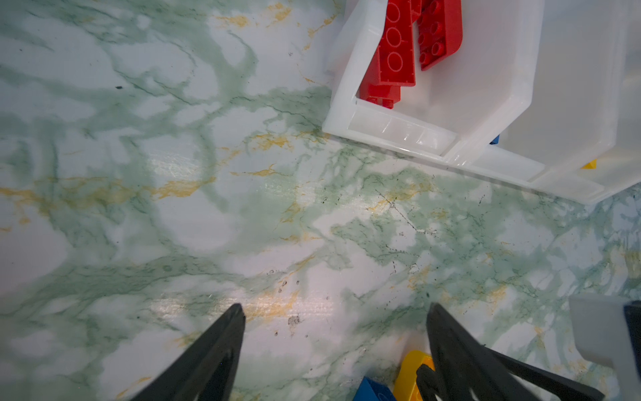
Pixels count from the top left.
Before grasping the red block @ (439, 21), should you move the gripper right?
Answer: Yes
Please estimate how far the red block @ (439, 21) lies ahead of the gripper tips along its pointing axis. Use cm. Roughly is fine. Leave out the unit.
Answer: 17
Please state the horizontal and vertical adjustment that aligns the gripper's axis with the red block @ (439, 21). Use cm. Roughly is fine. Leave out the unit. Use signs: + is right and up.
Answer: 9, 12
